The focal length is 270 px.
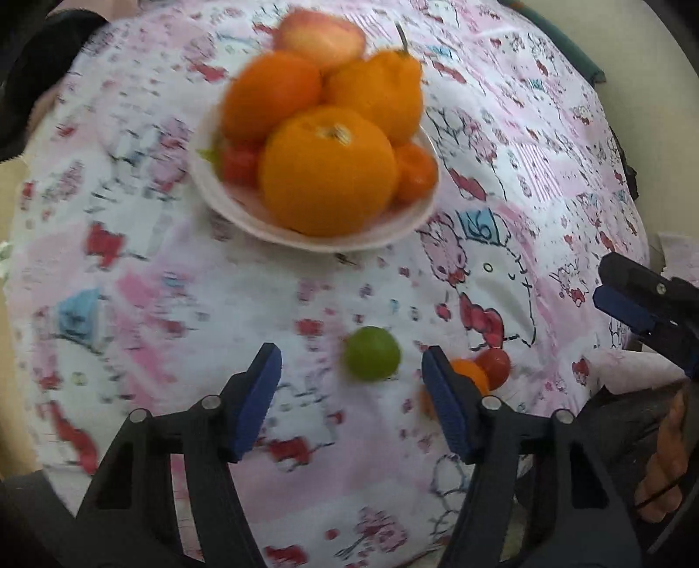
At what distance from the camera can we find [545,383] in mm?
199

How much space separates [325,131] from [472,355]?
0.19m

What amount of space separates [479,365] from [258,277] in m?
0.16

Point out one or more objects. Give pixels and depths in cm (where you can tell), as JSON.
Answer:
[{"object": "apple", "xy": [321, 37]}, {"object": "red fruit", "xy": [493, 366], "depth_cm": 16.7}, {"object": "green fruit", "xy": [371, 353], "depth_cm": 14.6}, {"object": "large orange", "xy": [325, 168], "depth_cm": 12.1}, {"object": "tangerine", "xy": [415, 173], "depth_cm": 16.9}, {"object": "pink bowl", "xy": [245, 209], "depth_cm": 15.5}]

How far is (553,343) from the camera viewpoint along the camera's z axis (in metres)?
0.21

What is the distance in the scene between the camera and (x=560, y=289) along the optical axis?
0.760 ft

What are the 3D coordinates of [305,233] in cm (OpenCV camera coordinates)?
(-2.6, -2.7, 15.1)

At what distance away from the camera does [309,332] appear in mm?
162

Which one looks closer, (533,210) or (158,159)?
(158,159)

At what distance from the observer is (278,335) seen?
0.509ft

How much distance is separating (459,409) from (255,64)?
0.21m

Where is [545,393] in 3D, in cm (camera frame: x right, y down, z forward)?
(18.9, 11.1, 19.5)

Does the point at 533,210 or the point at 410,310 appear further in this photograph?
the point at 533,210

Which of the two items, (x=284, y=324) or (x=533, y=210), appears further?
(x=533, y=210)

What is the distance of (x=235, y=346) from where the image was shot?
0.14m

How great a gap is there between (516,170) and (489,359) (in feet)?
0.79

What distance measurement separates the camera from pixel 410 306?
7.40 inches

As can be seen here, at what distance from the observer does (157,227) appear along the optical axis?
0.473 feet
